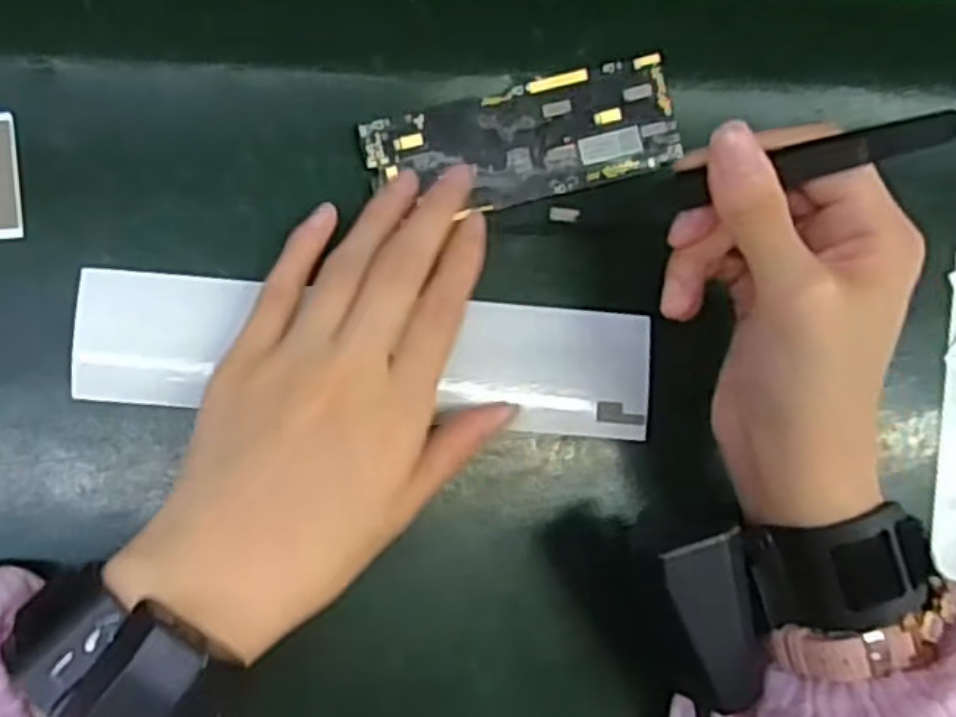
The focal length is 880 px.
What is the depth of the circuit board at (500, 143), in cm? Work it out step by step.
Endpoints: (373, 185), (674, 107)
True size ≈ 12.1 cm
Size in the image = sqrt((674 - 373)^2 + (185 - 107)^2) = 311 px
Distance from the camera = focal length * true size / size in the image = 880 * 12.1 / 311 = 34.2 cm
